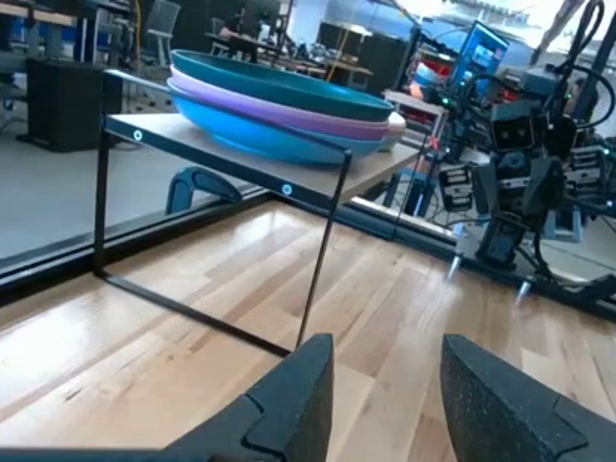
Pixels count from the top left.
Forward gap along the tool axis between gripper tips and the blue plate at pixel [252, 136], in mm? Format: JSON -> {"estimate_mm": 275}
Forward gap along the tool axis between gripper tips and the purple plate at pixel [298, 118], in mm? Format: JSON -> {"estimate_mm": 274}
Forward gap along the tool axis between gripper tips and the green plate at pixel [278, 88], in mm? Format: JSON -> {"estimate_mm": 270}
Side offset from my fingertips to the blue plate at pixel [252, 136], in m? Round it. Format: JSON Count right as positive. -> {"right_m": -0.08}
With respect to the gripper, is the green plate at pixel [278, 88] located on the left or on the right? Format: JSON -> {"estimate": "left"}
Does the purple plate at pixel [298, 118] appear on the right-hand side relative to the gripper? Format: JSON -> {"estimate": false}
